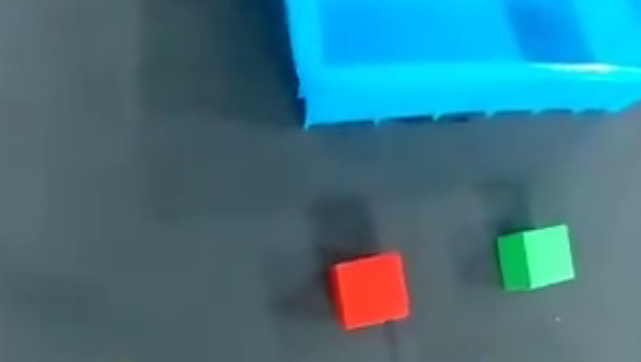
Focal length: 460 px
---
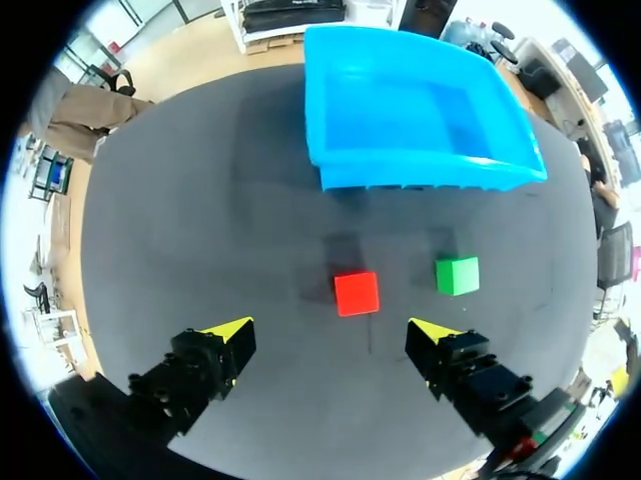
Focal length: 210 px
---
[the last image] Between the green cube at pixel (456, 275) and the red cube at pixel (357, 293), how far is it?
About 0.08 meters.
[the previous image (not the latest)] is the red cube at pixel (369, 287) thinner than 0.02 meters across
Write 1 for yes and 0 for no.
0
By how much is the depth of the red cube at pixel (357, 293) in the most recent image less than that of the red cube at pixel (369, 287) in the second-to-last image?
0.05 meters.
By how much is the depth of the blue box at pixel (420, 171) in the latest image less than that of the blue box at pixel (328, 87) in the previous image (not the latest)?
0.04 meters.
